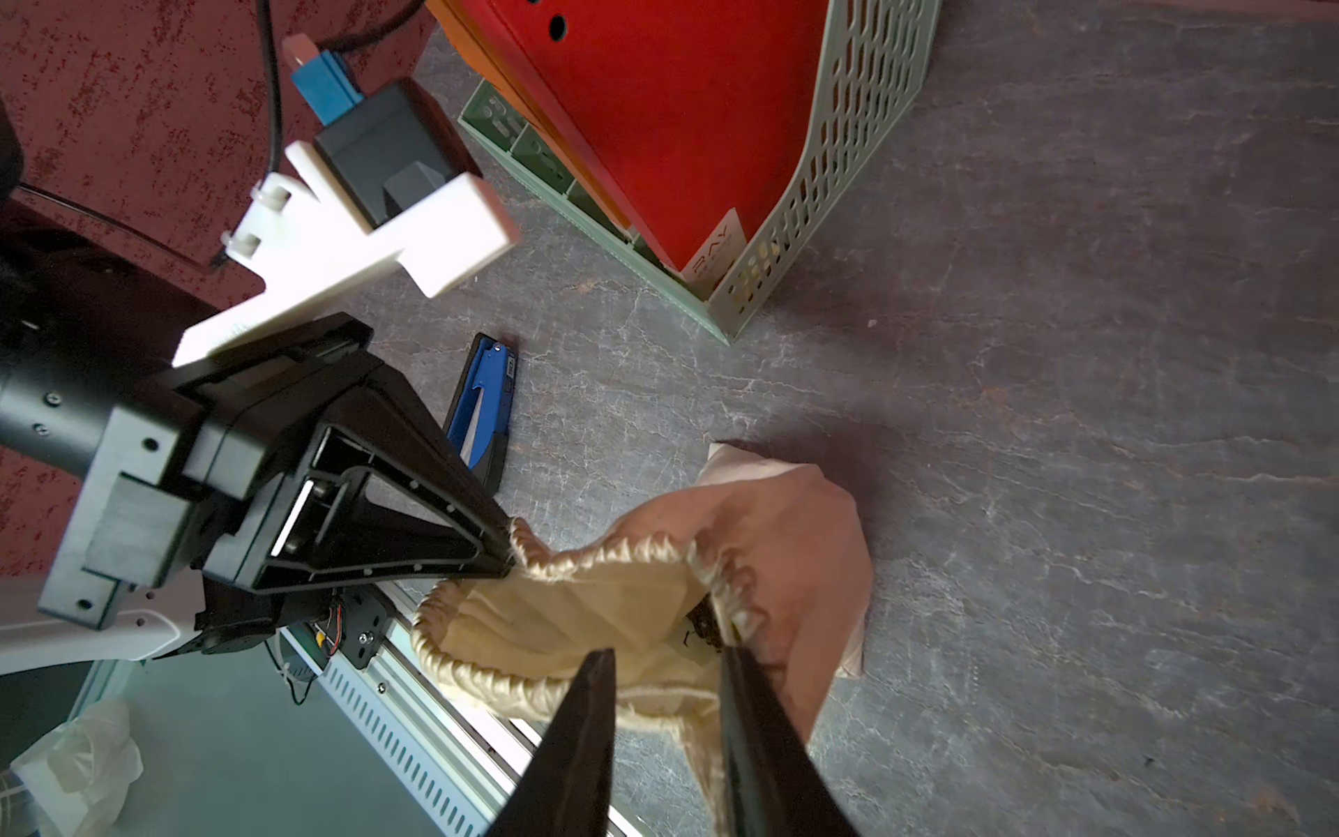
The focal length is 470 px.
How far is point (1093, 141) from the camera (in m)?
0.345
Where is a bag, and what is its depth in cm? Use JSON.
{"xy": [481, 643], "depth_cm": 15.8}
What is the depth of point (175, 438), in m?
0.105
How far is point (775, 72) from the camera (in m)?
0.268
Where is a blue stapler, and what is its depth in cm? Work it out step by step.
Pixel: (481, 405)
Edges: (450, 408), (509, 416)
Apparent size = sqrt((509 - 450)**2 + (416 - 408)**2) = 60 px
Physical size ~ 5.8 cm
Depth = focal length * physical size / apparent size = 470 * 5.8 / 60 = 45.4 cm
